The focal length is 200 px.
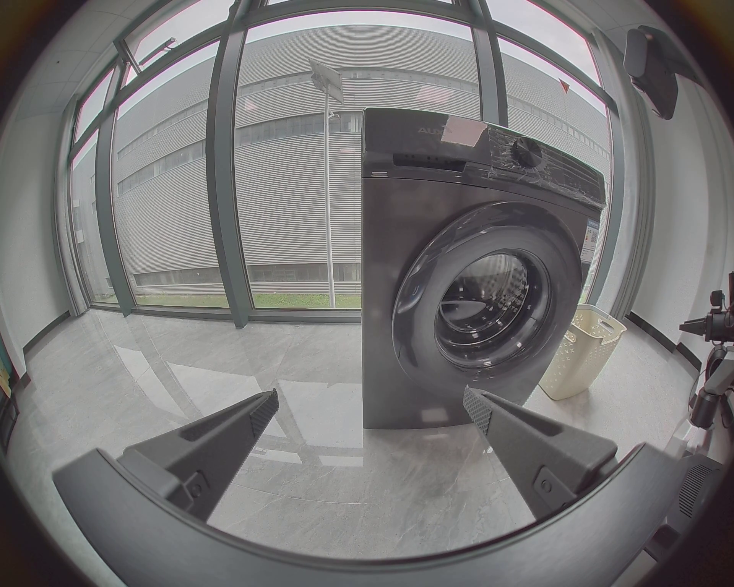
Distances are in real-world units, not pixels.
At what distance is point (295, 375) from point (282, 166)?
1.056 m

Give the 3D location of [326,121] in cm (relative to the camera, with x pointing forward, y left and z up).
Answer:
(80.9, 20.6, 87.8)

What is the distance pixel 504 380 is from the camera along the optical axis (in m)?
0.477

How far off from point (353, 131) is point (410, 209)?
0.879 m

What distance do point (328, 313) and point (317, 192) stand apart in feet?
2.350

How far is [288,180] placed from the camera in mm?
937

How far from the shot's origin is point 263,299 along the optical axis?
1.229 metres

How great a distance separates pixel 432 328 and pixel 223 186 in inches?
47.22

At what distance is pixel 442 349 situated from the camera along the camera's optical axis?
0.442 meters

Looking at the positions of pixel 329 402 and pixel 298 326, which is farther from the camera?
pixel 298 326

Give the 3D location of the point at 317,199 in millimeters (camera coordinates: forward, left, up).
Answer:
(987, 262, 498)

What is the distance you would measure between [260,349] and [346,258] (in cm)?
69.3

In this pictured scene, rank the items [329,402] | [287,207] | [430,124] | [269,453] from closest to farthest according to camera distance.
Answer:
[430,124], [269,453], [329,402], [287,207]

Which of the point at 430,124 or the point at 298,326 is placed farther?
the point at 298,326

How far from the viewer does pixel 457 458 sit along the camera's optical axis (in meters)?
0.470

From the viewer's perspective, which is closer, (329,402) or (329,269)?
(329,402)

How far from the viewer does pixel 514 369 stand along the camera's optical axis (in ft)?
1.511

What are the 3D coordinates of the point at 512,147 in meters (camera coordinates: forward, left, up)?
(0.246, -0.253, 0.253)

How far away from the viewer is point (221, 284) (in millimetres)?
1164

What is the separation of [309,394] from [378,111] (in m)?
0.874

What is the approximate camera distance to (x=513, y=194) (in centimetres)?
28.2

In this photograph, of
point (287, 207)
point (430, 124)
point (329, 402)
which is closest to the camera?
point (430, 124)

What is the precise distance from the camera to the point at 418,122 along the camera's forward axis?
245 mm
